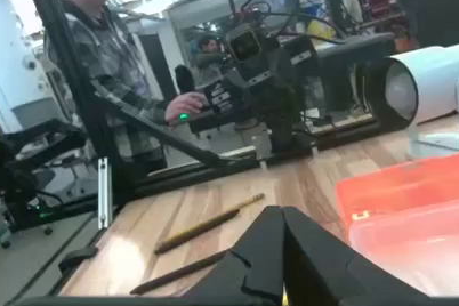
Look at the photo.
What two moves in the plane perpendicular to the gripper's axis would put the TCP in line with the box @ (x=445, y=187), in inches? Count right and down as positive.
(9.7, 5.8)
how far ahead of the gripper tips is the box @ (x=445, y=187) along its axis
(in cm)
33.6
